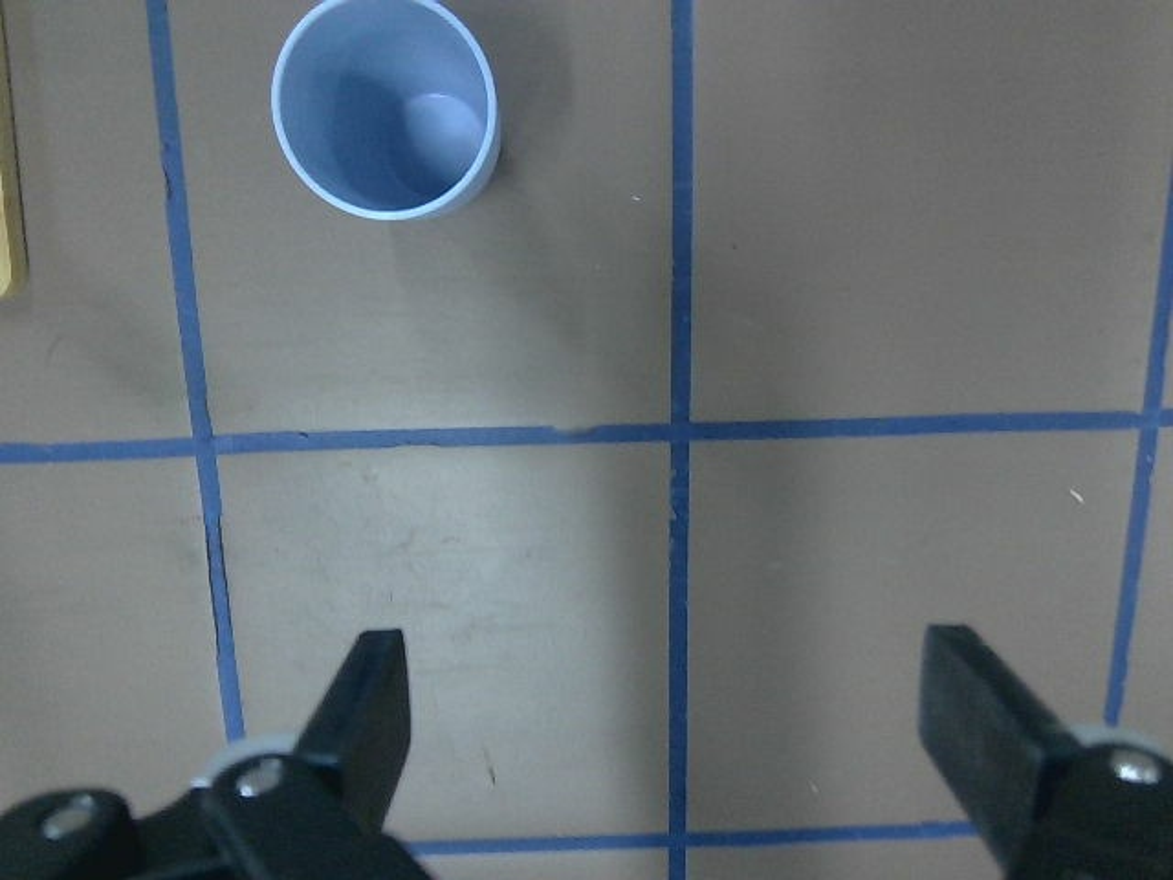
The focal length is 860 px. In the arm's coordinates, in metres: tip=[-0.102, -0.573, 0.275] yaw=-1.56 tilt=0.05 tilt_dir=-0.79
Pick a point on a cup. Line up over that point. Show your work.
Cup: at (385, 92)
Spot straight below the gripper: (618, 420)
Offset right in the picture ~ -0.101 m
Offset up in the picture ~ 0.152 m
Picture right, in the arm's axes = (cos(yaw), sin(yaw)) = (cos(-1.56), sin(-1.56)) = (0.011, -1.000)
Picture up, in the arm's axes = (-sin(yaw), cos(yaw)) = (1.000, 0.011)
Move = offset right * picture right + offset up * picture up = -0.101 * (0.011, -1.000) + 0.152 * (1.000, 0.011) = (0.151, 0.103) m
Target = tip + move = (-0.102, -0.573) + (0.151, 0.103) = (0.049, -0.470) m
Length of the move = sqrt(0.151**2 + 0.103**2) = 0.183 m
Lined up to begin with (within 0.02 m)? 0.183 >= 0.02, so no
